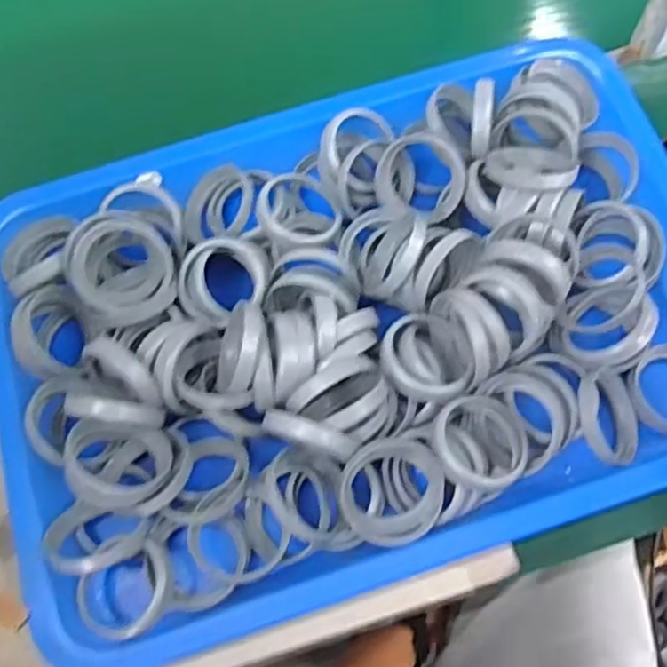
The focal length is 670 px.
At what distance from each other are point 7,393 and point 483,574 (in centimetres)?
32.0

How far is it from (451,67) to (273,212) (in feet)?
0.593

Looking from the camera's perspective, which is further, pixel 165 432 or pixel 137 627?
pixel 165 432

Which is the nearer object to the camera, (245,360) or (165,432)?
(245,360)

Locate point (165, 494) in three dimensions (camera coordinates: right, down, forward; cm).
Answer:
(-10.0, 9.7, 39.7)

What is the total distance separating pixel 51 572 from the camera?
1.271 ft

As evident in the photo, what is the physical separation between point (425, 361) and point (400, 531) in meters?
0.103

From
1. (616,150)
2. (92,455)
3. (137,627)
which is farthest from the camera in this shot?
(616,150)

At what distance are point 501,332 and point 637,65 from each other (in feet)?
0.993

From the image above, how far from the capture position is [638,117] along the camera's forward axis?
474 mm

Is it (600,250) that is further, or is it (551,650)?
(551,650)

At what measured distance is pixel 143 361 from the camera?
0.402 meters

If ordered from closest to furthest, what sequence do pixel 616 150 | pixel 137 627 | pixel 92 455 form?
1. pixel 137 627
2. pixel 92 455
3. pixel 616 150

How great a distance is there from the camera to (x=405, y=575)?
0.409m

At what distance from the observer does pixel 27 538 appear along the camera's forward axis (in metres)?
0.397

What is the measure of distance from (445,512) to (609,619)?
0.242 meters

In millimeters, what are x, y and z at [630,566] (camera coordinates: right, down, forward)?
(249, 196, 546)

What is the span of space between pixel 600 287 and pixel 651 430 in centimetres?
9.9

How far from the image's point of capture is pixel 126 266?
48.3 centimetres

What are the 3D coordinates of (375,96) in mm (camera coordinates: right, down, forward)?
(32, -178, 510)

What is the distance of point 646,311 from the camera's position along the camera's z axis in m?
0.406

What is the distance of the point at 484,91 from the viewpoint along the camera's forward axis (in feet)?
1.500

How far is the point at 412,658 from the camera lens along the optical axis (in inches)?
20.66
